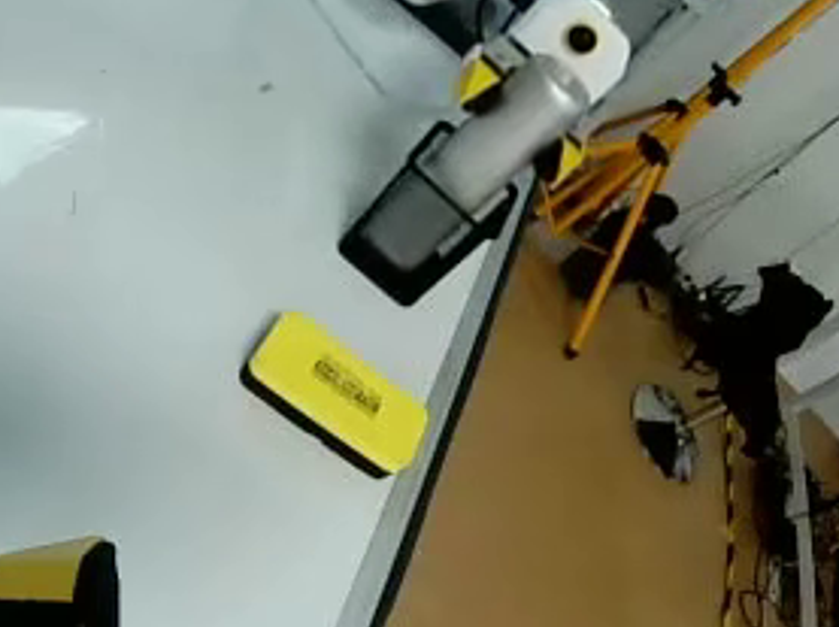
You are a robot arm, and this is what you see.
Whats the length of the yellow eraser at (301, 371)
0.109 meters, roughly.
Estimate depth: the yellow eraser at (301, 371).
About 0.348 meters from the camera.
